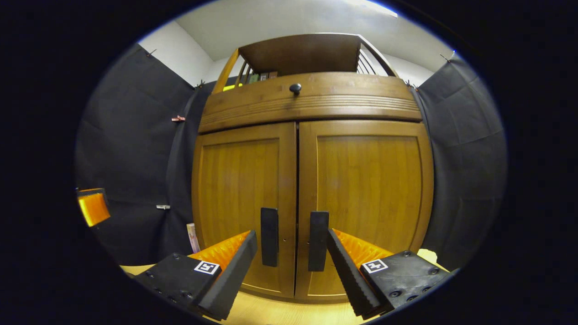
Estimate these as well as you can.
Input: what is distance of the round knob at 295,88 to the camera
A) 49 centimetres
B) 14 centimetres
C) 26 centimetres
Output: C)
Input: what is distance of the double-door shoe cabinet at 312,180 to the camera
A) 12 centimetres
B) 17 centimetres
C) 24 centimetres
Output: C)
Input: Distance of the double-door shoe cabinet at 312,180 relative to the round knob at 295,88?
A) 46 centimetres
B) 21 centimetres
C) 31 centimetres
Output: B)
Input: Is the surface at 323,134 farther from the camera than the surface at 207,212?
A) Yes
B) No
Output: B)
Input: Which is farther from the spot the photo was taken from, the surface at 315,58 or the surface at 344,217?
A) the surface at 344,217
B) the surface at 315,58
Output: B)
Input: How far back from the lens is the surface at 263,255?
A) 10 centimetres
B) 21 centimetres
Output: B)
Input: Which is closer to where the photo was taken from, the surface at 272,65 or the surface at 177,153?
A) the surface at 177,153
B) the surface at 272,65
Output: B)
